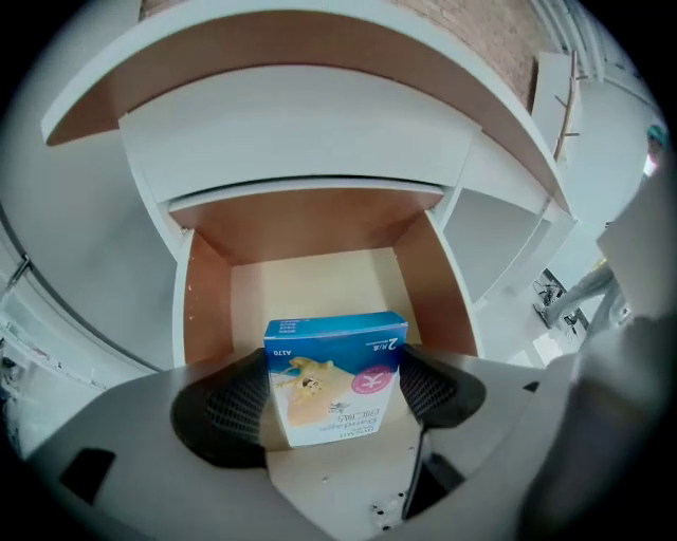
<question>From the open drawer at (208,308), how far is the small box at (336,365)? No need to be exact. Write numbers in words.</question>
<answer>fifteen centimetres</answer>
<question>Compare the depth of the open drawer at (208,308) and the small box at (336,365). Which is farther?</question>
<answer>the open drawer</answer>
<question>Q: distance between point (374,381) and point (305,383)? No need to be exact. Write numbers in words.</question>
<answer>four centimetres</answer>
<question>Looking at this photo, what's the depth of point (276,332)? No need to be exact. Write numbers in words.</question>
<answer>eight centimetres</answer>
<question>distance camera point (404,331)
No need to be exact. Write numbers in words.</question>
<answer>eight centimetres</answer>
<question>How far back from the lens is point (374,381)? No need to be exact. Write numbers in words.</question>
<answer>nine centimetres</answer>
<question>What's the distance from my viewpoint to point (303,301)? No need to be exact. Write numbers in words.</question>
<answer>twenty-two centimetres</answer>
